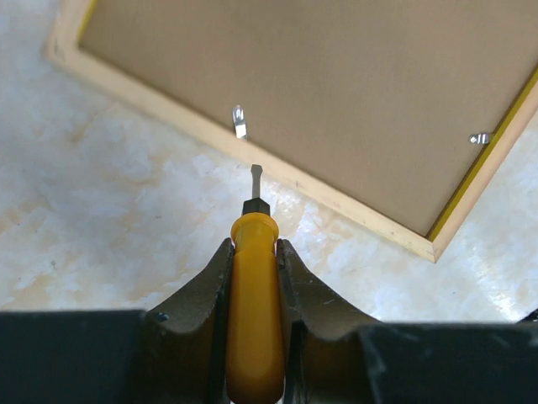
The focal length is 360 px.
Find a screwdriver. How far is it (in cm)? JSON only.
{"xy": [255, 357], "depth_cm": 8.6}
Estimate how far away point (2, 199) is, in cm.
26.5
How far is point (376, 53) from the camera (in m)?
0.268
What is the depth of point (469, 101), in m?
0.287
